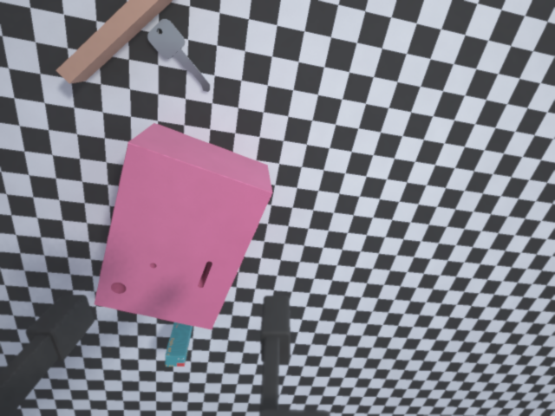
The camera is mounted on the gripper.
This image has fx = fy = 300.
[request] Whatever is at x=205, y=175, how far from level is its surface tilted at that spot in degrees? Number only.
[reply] 1
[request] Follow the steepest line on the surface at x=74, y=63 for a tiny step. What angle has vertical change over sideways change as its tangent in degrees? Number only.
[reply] 0
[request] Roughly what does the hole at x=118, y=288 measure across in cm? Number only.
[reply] 1.1
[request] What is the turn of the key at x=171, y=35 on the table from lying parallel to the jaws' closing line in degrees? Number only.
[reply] 53
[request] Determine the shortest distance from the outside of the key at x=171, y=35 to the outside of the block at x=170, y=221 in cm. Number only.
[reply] 3.8
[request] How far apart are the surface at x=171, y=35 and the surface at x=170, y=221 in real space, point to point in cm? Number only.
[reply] 13.1
